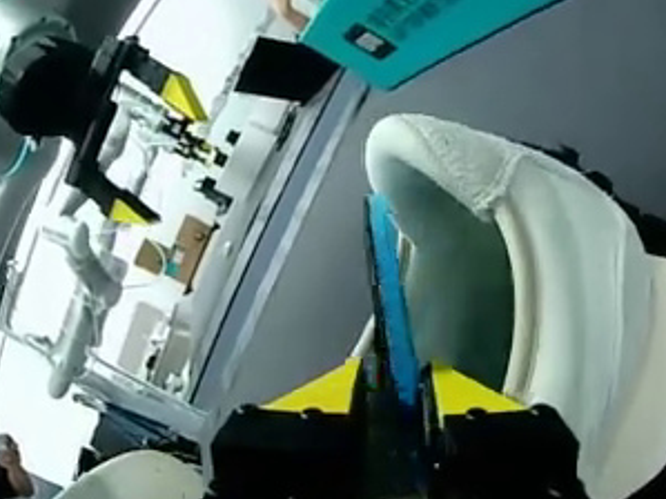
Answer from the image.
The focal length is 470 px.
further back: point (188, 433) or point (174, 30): Point (174, 30)
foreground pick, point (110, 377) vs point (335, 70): Point (335, 70)
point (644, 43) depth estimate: 19 cm
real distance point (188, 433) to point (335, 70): 163 cm
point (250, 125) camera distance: 202 cm
